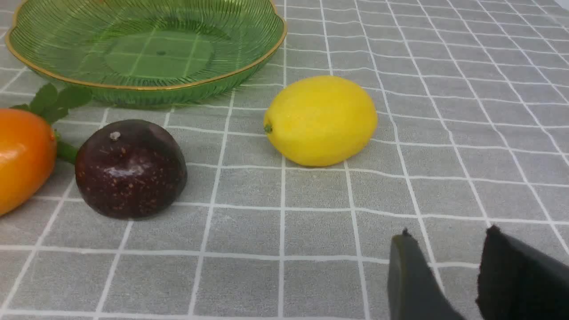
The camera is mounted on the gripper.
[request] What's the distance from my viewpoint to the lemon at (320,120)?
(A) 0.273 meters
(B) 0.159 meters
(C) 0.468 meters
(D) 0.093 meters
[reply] (A) 0.273 meters
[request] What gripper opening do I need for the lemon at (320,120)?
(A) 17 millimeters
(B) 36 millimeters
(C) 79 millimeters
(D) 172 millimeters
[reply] (C) 79 millimeters
